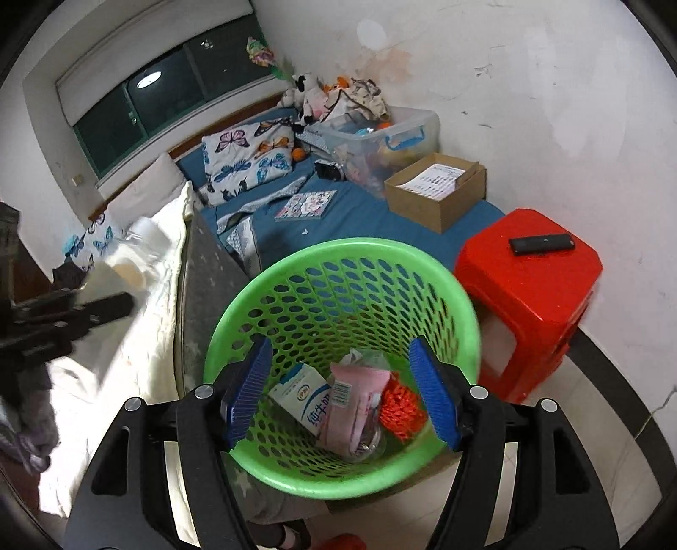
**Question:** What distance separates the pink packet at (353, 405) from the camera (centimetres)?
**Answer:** Its depth is about 27.8 cm.

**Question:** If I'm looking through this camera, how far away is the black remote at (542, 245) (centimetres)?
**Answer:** Close to 40.5 cm.

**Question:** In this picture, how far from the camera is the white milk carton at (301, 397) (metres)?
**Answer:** Looks like 0.288 m.

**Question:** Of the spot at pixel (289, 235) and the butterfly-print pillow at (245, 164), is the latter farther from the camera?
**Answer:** yes

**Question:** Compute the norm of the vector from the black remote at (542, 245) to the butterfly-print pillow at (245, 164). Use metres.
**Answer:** The distance is about 1.479 m.

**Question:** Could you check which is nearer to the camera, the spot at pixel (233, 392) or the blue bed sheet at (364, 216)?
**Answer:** The spot at pixel (233, 392), by the look of it.

